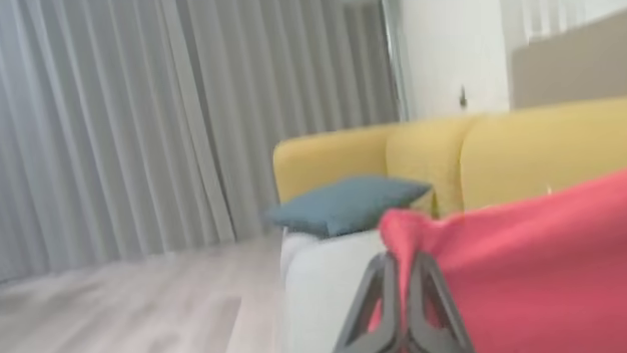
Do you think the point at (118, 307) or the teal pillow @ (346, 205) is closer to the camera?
teal pillow @ (346, 205)

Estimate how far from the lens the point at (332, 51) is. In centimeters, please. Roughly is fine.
377

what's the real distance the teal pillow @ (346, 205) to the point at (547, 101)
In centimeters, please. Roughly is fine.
76

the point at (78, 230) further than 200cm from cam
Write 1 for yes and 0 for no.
1

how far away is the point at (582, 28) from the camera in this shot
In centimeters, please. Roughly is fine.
129

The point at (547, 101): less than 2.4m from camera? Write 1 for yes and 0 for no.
1

